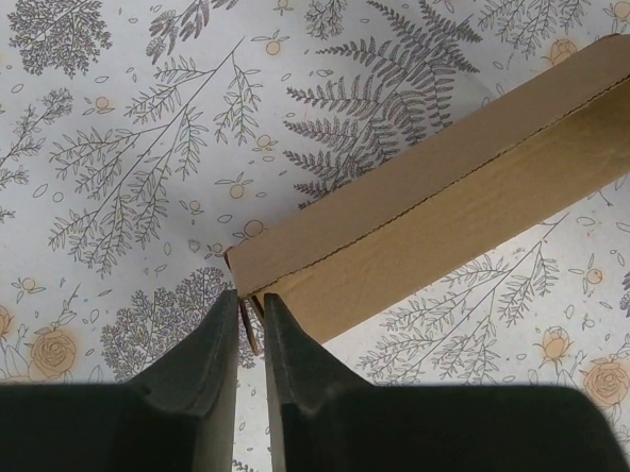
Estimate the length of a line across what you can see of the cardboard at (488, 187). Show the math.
Real span ≈ 5.0 cm
Edges: (454, 125), (515, 234)
Span in pixels = √((515 - 454)² + (234 - 125)²) = 125 px
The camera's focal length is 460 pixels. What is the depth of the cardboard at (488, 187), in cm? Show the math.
Distance = focal length · real span / span in pixels = 460 · 5.0 / 125 = 18.4 cm
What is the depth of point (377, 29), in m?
0.272
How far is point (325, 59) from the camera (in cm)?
27.2
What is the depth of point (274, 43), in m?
0.272
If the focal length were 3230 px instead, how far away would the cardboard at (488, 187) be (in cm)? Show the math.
Distance = focal length · real span / span in pixels = 3230 · 5.0 / 125 = 129.2 cm
